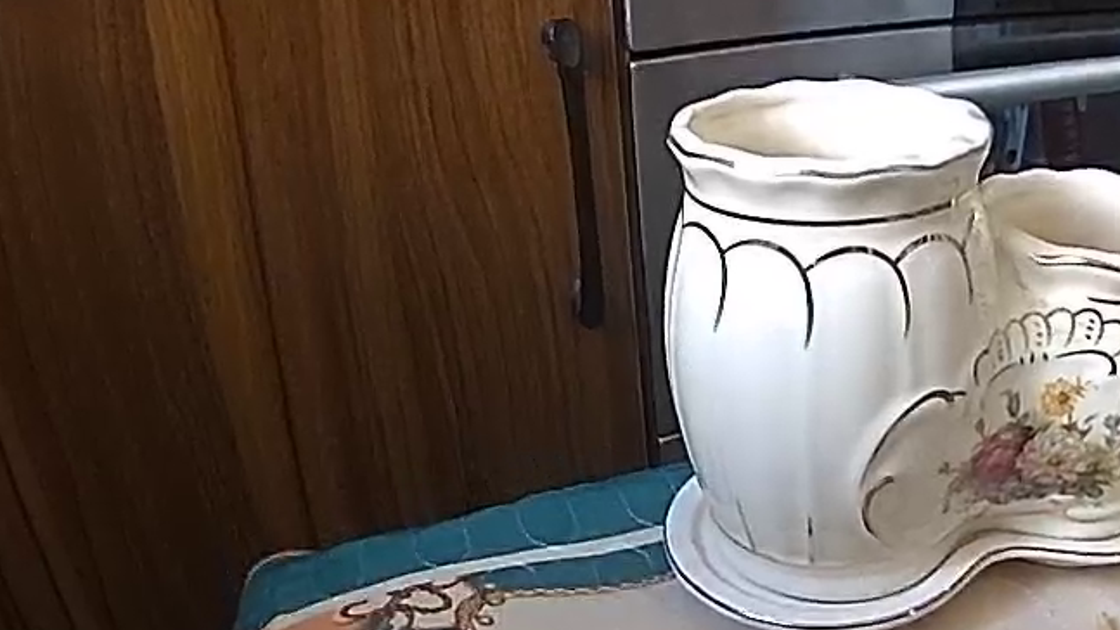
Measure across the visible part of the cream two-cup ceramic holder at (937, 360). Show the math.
Actual size ~ 14.8 cm
Edge pixels: (942, 92), (942, 601)
Apparent size = 601 - 92 = 509 px
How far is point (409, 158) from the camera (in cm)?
46.8
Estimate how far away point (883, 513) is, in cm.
28.5
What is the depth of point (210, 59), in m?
0.408
